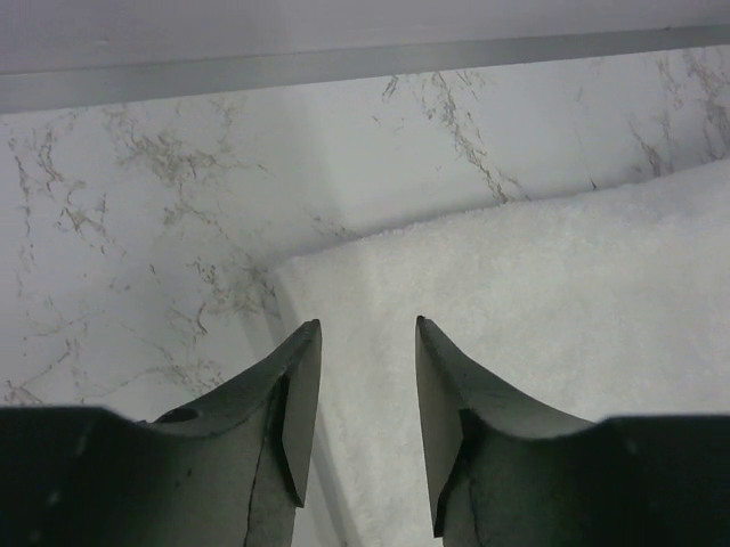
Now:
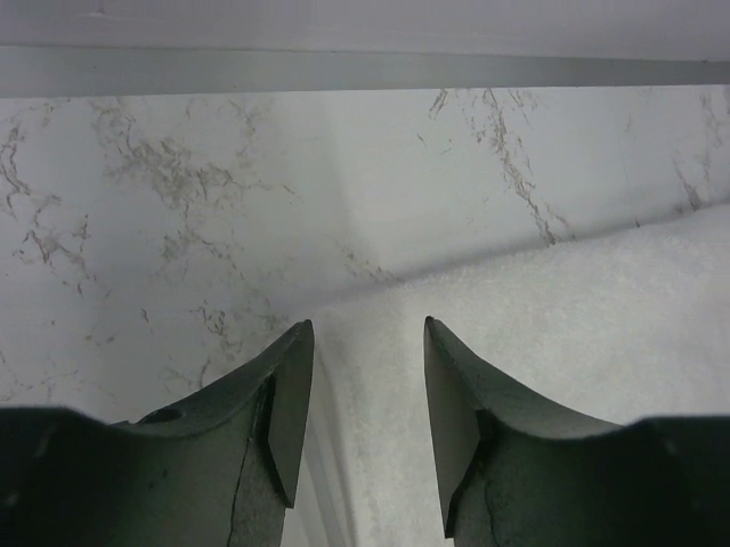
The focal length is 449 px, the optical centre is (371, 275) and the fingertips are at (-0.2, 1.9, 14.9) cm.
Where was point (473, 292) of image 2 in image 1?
[422, 243]
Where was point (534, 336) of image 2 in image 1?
[481, 280]
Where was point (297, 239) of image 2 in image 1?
[271, 207]
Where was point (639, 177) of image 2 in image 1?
[592, 140]
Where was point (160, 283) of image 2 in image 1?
[163, 244]
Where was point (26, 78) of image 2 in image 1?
[55, 94]
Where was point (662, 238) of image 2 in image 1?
[616, 202]
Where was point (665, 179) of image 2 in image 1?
[621, 141]
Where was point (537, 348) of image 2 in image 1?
[485, 290]
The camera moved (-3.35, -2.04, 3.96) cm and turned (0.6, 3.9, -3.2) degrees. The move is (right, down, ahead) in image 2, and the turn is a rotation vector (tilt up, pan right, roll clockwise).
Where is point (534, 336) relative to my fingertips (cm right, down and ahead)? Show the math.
Match in image 1: (481, 280)
Lens distortion: small
Corrected for the turn = (481, 280) rotated by (-0.6, -3.9, 3.2) degrees = (449, 290)
Parallax in x = 449 - 534 = -85 px
Pixels from centre = 449 - 371 = 78 px
Depth = (focal length * move right - pixels from centre * move ahead) / parallax = (449 * (-3.35) - 78 * 3.96) / (-85) = (-1504.15 - 308.88) / (-85) = -1813.03 / (-85) = 21.3 cm
Right of the camera = (x - centre x) * depth / focal length = (534 - 371) * 21.3 / 449 = 7.7 cm
Down from the camera = (y - centre y) * depth / focal length = (336 - 275) * 21.3 / 449 = 2.9 cm
Offset = (right, down, depth) - fingertips = (7.7, 2.9, 21.3) - (-0.2, 1.9, 14.9) = (7.9, 1.0, 6.4) cm
Between the fingers? no
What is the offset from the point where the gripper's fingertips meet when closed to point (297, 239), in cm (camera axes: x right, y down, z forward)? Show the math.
Match in image 1: (271, 207)
Lens distortion: small
Corrected for the turn = (271, 207) rotated by (-0.6, -3.9, 3.2) degrees = (243, 204)
Parallax in x = 243 - 297 = -54 px
Pixels from centre = 243 - 371 = -128 px
Depth = (focal length * move right - pixels from centre * move ahead) / parallax = (449 * (-3.35) - (-128) * 3.96) / (-54) = (-1504.15 - (-506.88)) / (-54) = -997.27 / (-54) = 18.5 cm
Right of the camera = (x - centre x) * depth / focal length = (297 - 371) * 18.5 / 449 = -3.0 cm
Down from the camera = (y - centre y) * depth / focal length = (239 - 275) * 18.5 / 449 = -1.5 cm
Offset = (right, down, depth) - fingertips = (-3.0, -1.5, 18.5) - (-0.2, 1.9, 14.9) = (-2.8, -3.4, 3.6) cm
Between the fingers? no
